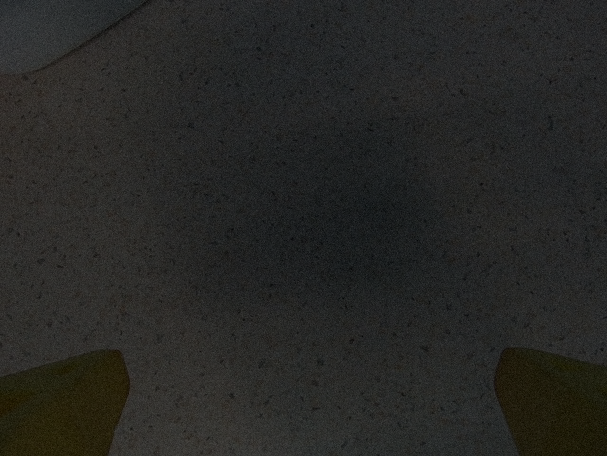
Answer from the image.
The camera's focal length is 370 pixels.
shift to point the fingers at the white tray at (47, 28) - left 137 millimetres, up 82 millimetres
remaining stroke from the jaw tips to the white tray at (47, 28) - 152 millimetres
